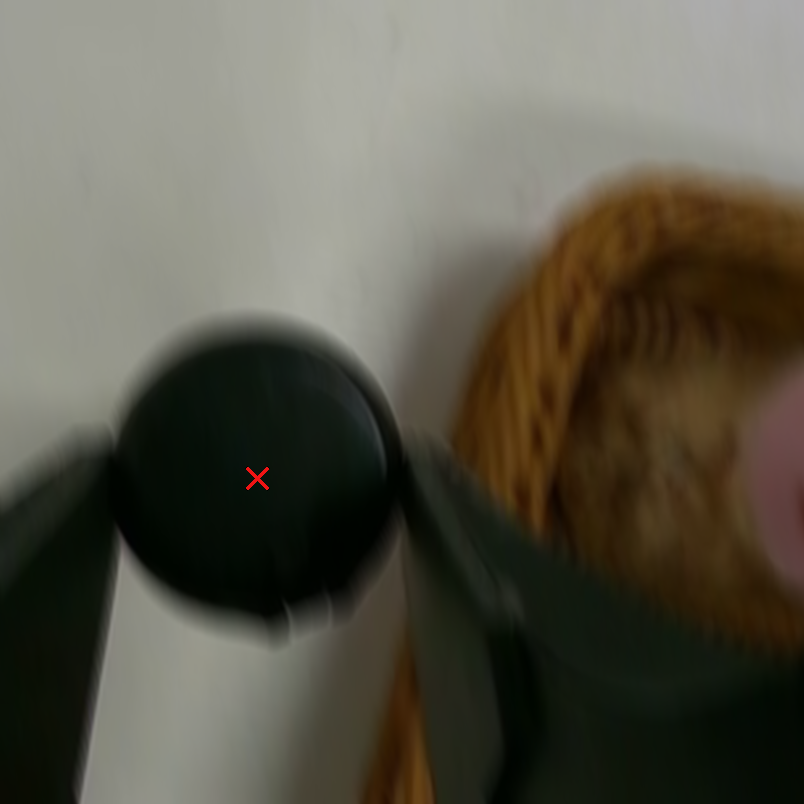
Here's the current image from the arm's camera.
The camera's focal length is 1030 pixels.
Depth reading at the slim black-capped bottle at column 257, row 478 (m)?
0.139 metres.

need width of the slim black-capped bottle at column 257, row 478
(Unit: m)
0.040 metres.

